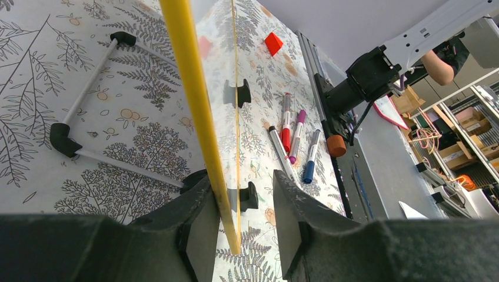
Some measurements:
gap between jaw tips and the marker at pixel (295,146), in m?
approximately 0.228 meters
